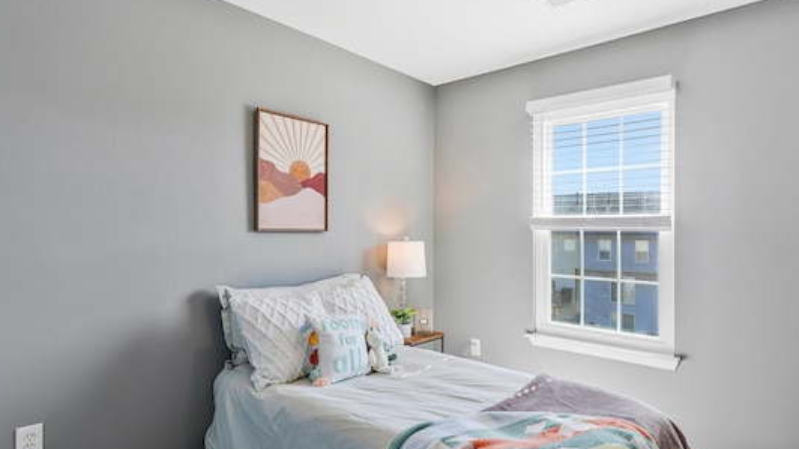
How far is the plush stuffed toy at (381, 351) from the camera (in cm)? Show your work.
Endpoints: (376, 328), (381, 373)
Real size ≈ 23.6 cm
Apparent size = sqrt((381 - 376)^2 + (373 - 328)^2) = 45 px
Focal length ≈ 470 px
Distance from the camera = focal length * real size / apparent size = 470 * 23.6 / 45 = 246.5 cm
